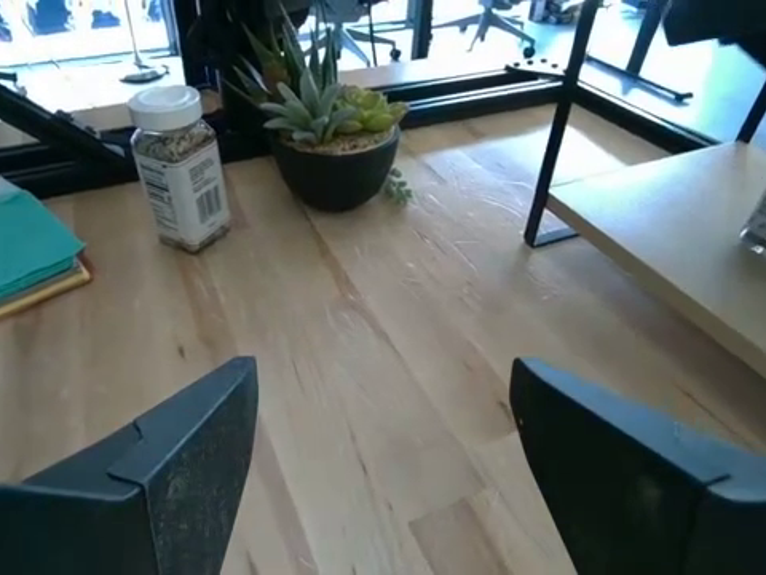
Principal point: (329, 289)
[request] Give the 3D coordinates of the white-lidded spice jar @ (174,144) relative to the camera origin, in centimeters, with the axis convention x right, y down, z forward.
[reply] [-10.3, -9.0, 32.3]
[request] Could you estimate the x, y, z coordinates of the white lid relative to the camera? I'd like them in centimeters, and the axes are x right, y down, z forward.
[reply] [-10.6, -11.1, 31.2]
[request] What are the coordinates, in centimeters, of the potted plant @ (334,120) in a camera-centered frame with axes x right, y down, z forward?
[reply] [-0.3, -12.0, 36.8]
